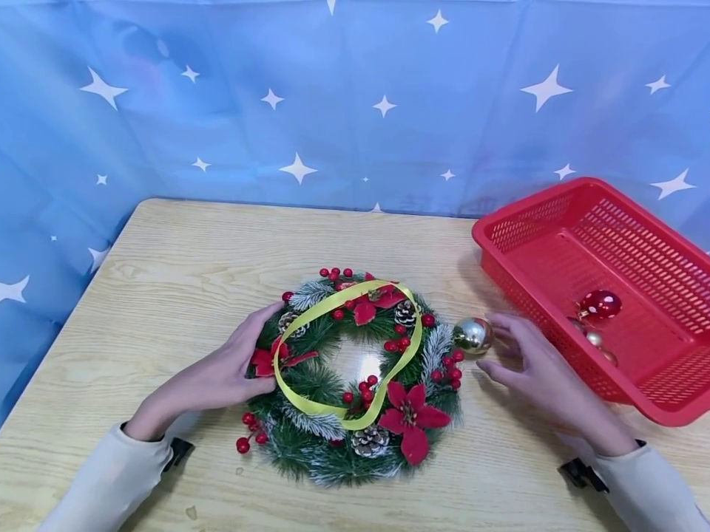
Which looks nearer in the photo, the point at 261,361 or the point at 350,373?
the point at 261,361

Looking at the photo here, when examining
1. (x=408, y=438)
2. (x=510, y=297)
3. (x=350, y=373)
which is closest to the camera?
(x=408, y=438)

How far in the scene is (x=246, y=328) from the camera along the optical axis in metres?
0.434

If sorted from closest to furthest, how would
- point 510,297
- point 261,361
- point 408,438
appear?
1. point 408,438
2. point 261,361
3. point 510,297

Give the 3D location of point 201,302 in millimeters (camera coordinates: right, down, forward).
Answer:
(-243, 64, 560)

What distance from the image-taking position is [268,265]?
598 millimetres

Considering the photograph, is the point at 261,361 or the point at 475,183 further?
the point at 475,183

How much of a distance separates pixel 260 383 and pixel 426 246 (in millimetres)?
370

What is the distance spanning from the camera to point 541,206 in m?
0.552

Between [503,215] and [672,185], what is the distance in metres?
0.295

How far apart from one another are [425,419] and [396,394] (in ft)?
0.141

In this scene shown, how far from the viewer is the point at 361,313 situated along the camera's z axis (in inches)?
18.76

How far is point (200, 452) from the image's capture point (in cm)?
43.9

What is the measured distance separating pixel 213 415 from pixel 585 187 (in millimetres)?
679

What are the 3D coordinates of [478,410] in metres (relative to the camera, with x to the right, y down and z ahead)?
(0.163, 0.211, 0.457)

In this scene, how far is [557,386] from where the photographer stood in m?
0.387

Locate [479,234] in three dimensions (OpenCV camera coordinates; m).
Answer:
(0.179, -0.050, 0.497)

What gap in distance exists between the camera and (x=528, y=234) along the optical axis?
23.23 inches

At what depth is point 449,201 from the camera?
0.629 meters

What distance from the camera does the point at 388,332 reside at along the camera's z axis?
0.513 meters

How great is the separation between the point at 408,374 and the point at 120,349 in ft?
1.351

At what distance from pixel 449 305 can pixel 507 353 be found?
0.113 m

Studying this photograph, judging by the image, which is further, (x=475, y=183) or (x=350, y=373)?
(x=475, y=183)
